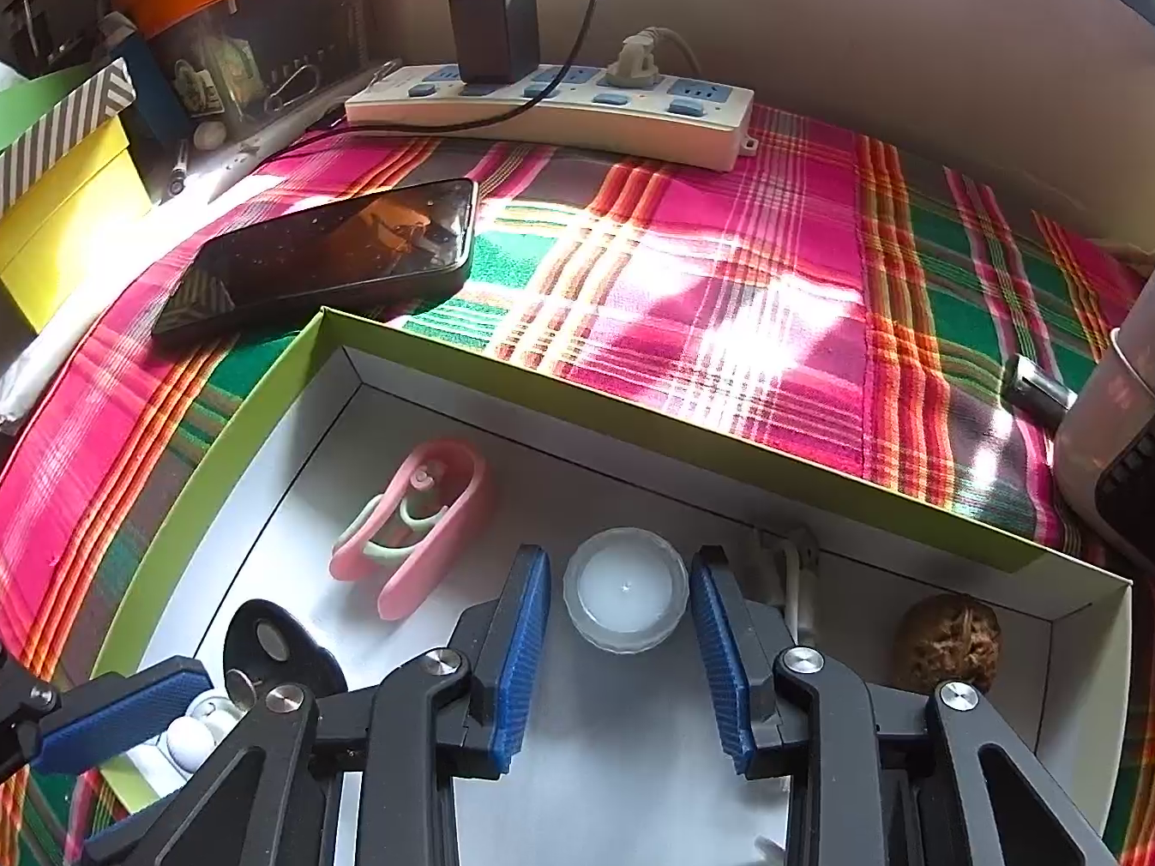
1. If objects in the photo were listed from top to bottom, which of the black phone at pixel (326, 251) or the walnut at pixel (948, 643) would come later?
the walnut
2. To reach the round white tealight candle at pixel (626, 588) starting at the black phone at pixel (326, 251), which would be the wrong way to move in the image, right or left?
left
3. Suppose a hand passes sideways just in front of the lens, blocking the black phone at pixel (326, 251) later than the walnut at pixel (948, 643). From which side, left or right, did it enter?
right
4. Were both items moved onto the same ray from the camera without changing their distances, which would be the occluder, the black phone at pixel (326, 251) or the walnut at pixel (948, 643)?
the walnut
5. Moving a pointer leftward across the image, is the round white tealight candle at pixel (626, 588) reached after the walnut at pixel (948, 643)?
yes
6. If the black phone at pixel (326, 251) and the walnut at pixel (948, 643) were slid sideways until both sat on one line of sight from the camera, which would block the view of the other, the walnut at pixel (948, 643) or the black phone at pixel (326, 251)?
the walnut
